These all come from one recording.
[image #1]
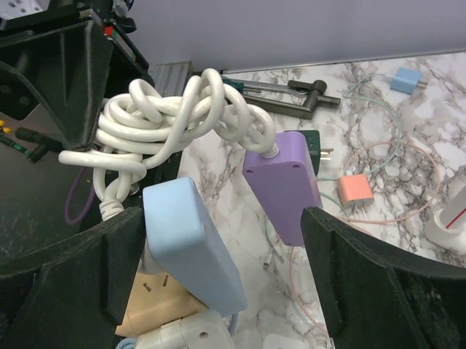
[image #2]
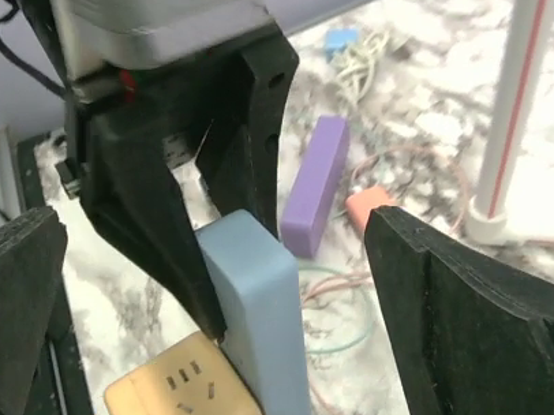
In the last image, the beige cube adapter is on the left.
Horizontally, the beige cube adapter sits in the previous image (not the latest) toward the left.
